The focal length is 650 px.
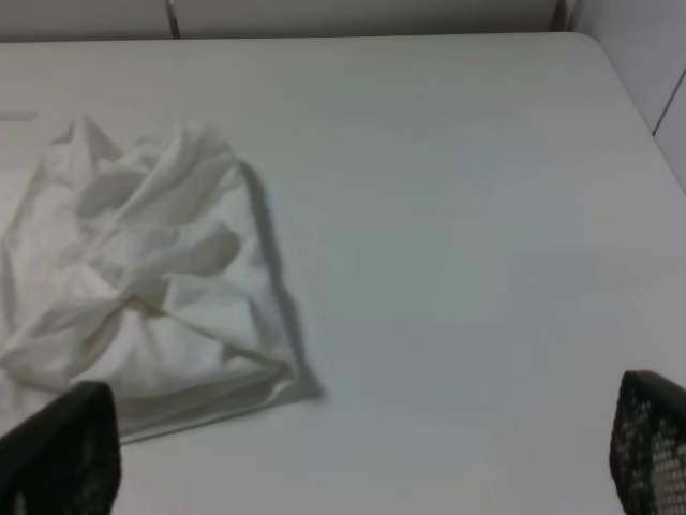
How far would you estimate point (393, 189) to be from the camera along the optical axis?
52.9 cm

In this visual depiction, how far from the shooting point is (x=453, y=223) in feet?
1.658

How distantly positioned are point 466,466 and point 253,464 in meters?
0.122

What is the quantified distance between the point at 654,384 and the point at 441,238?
0.382 meters

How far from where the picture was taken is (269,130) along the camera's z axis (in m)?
0.573

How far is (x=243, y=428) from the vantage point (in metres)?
0.390

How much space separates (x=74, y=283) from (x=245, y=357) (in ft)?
0.454

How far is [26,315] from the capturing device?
0.424 meters

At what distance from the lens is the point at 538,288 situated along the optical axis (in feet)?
1.530

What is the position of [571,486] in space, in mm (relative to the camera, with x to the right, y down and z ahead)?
(127, 129, 371)

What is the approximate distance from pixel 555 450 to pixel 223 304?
0.712ft

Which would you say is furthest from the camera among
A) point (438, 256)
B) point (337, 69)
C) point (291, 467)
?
point (337, 69)

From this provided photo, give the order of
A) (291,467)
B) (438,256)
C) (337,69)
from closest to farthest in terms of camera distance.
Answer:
1. (291,467)
2. (438,256)
3. (337,69)

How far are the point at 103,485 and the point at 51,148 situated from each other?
0.463 m

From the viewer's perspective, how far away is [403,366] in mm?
420

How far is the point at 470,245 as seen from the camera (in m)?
0.492

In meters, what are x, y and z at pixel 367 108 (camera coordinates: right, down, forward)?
(0.020, -0.136, 0.596)

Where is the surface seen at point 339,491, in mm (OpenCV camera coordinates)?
(-3, 131, 367)

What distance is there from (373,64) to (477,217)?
21.8 cm

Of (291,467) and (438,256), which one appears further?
(438,256)

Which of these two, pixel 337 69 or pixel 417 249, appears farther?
pixel 337 69

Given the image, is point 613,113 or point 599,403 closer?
point 599,403

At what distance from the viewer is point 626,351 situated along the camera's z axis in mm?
432
